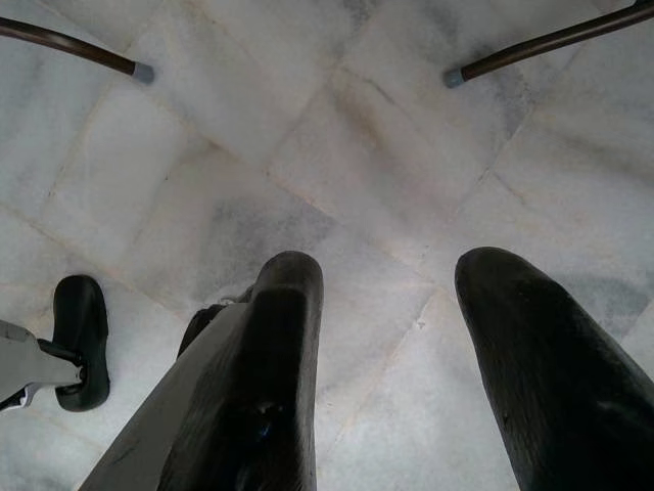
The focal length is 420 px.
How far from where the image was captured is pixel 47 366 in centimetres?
49.9

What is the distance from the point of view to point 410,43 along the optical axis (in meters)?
0.614

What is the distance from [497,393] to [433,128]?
590 millimetres

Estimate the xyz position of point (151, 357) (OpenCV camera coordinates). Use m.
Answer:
(-0.262, 0.172, 0.612)

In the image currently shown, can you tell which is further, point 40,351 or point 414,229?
point 414,229

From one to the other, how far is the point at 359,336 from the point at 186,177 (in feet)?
1.150

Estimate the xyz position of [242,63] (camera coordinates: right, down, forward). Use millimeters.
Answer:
(-126, -264, 611)

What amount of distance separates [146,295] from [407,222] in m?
0.405

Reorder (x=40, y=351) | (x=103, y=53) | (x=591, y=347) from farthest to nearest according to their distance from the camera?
1. (x=103, y=53)
2. (x=40, y=351)
3. (x=591, y=347)

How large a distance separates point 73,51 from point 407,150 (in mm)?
472

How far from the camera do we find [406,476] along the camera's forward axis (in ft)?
2.034

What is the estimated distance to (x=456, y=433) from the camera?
623 millimetres

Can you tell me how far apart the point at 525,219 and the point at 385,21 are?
1.195 feet

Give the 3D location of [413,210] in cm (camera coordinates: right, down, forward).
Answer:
(12.9, -4.7, 62.2)

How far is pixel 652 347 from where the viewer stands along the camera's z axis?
0.634m

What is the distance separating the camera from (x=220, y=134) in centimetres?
61.4

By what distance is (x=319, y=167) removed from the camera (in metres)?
0.619

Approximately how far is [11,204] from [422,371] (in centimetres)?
66.3

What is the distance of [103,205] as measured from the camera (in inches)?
24.09

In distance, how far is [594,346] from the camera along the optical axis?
0.204ft

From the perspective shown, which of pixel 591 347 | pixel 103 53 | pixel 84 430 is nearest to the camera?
pixel 591 347

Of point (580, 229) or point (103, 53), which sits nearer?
point (103, 53)

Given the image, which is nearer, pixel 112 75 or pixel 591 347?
pixel 591 347
